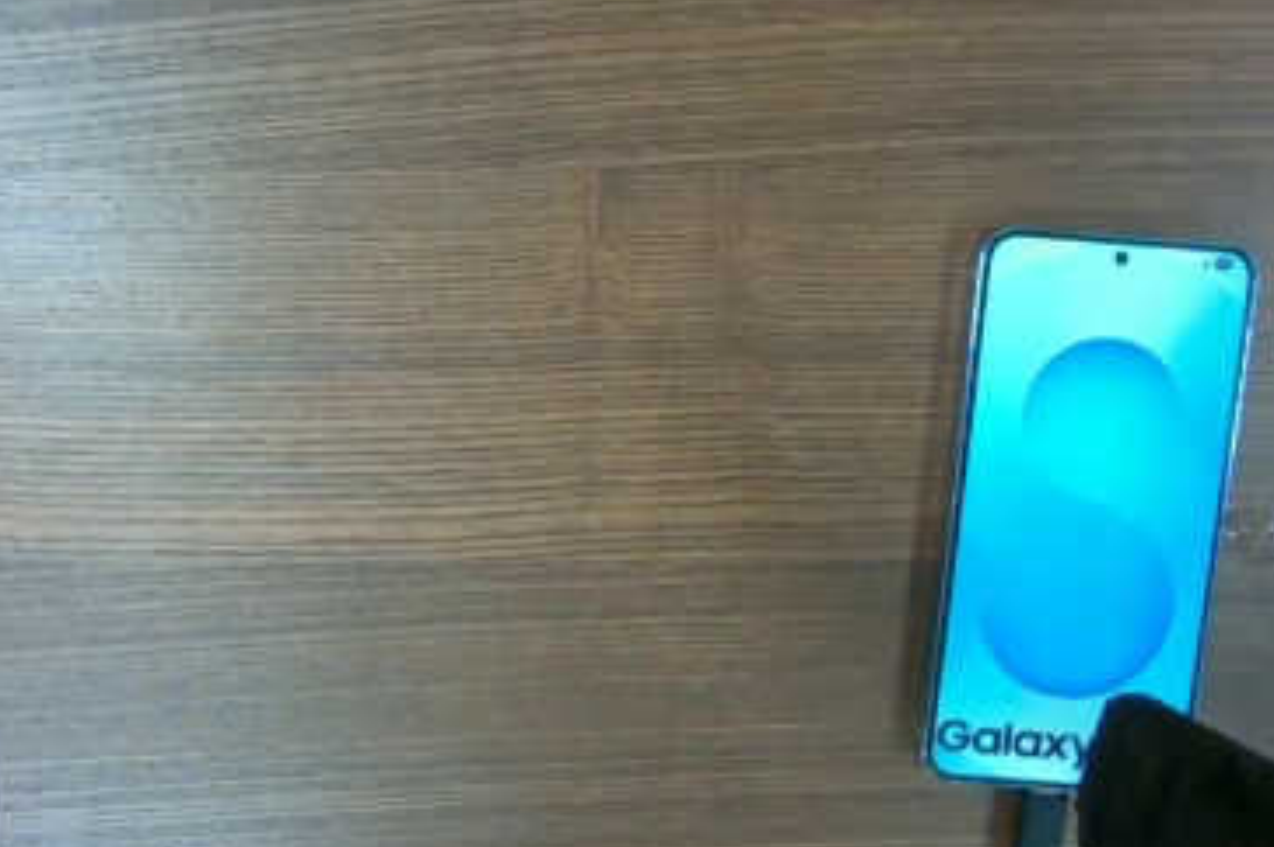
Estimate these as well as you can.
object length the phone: 14.4 cm.
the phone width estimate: 6.9 cm.
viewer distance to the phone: 28.6 cm.
